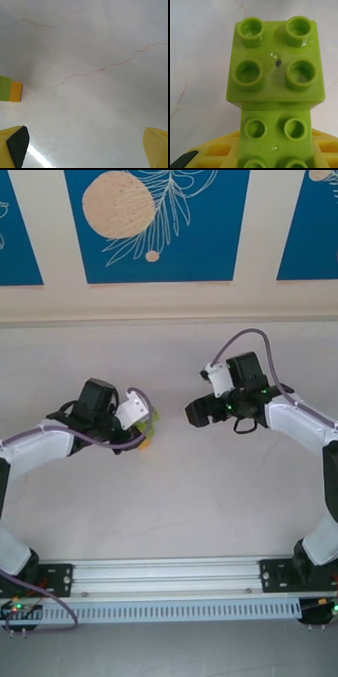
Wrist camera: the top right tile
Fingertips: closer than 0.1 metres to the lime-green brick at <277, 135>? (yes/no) Yes
